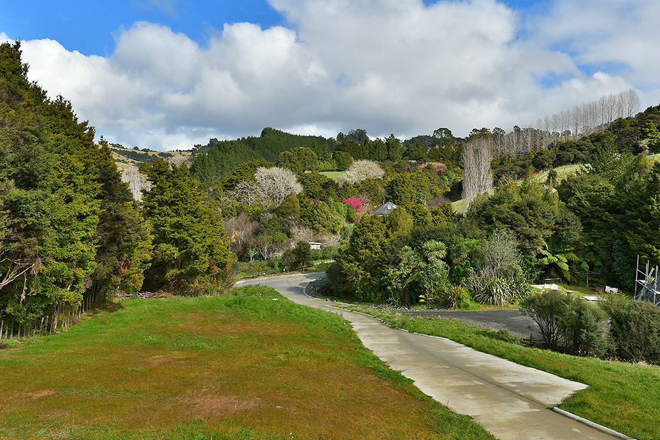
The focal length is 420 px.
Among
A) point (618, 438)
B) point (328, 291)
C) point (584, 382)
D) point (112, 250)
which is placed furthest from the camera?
point (328, 291)

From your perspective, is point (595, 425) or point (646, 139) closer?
point (595, 425)

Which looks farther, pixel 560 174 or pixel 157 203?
pixel 560 174

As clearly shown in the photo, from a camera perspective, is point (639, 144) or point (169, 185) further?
point (639, 144)

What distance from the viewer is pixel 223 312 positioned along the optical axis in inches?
986

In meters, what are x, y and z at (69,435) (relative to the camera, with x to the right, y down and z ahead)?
(-4.06, 3.36, 6.63)

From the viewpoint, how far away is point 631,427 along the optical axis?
24.3 feet

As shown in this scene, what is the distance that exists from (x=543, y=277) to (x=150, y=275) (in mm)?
33169

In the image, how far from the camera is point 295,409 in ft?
28.0

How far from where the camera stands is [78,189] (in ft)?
68.6

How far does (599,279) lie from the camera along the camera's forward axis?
1395 inches

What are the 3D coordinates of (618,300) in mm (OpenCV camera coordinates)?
(11522, 3225, 16771)

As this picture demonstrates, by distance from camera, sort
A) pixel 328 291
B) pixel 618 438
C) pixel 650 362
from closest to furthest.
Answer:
pixel 618 438 → pixel 650 362 → pixel 328 291

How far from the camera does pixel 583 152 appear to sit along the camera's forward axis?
74758 mm

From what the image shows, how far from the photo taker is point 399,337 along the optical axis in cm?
1817

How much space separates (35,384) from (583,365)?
14.7m

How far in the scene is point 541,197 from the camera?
40.4 m

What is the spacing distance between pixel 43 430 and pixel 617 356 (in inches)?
704

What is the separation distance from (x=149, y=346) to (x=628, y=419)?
1461cm

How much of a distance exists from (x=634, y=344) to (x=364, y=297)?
24770 mm

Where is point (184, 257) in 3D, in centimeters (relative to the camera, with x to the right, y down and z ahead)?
(-1155, 302, 3371)

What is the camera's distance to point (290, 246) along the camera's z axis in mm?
62770

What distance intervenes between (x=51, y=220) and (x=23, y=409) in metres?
11.4
